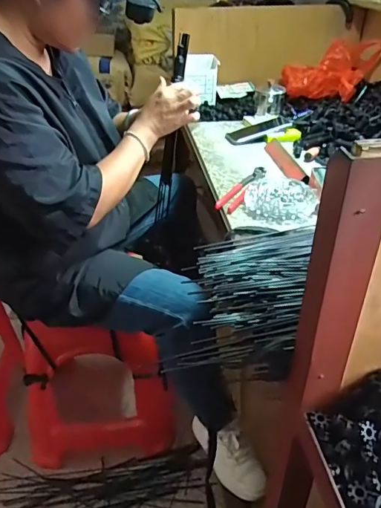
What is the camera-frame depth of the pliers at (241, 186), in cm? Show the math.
Opposite edges: (215, 206), (264, 168)
Physical span across the line of sight ≈ 12.4 cm
Span in pixels = √((264 - 215)² + (206 - 168)²) = 62 px
Focal length ≈ 440 px
Distance from the camera = focal length · physical span / span in pixels = 440 · 12.4 / 62 = 88.0 cm
